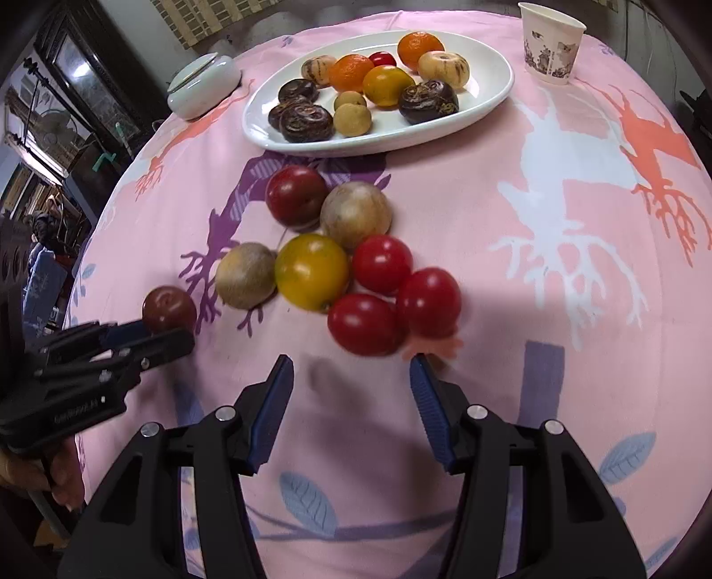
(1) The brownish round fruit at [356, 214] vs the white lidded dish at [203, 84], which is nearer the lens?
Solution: brownish round fruit
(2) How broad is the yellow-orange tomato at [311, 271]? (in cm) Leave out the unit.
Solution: 3.9
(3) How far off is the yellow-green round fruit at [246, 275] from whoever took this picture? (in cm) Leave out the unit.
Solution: 14.3
